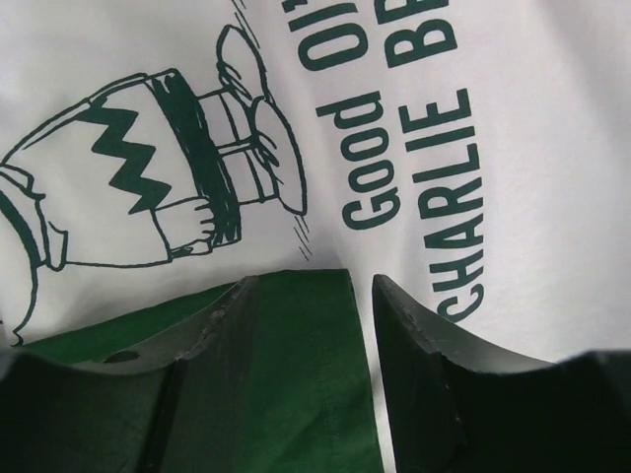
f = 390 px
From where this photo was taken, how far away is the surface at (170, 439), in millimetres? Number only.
65
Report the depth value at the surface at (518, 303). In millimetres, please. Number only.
198
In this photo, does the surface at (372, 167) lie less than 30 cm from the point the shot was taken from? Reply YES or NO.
YES
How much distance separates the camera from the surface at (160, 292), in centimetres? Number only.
18.8
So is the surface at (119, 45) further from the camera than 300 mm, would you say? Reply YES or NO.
NO
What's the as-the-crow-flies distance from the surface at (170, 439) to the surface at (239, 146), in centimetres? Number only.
12.9
